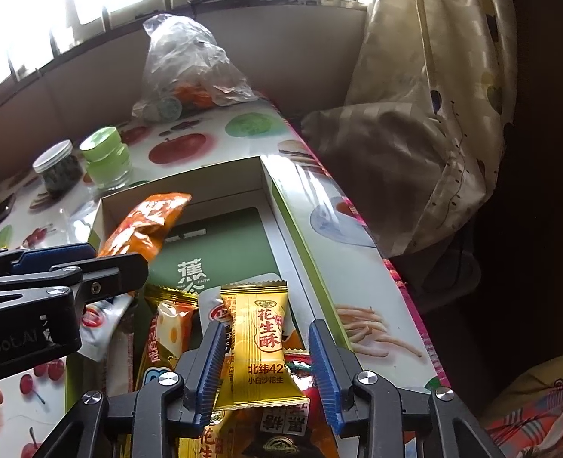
distance camera the spot at (388, 89) approximately 51.4 cm
What is the depth separation between the spot at (168, 353) and the spot at (460, 137), the farther of the two? approximately 25.3 cm
depth from camera for the yellow peanut-candy packet at (261, 345) approximately 10.8 cm
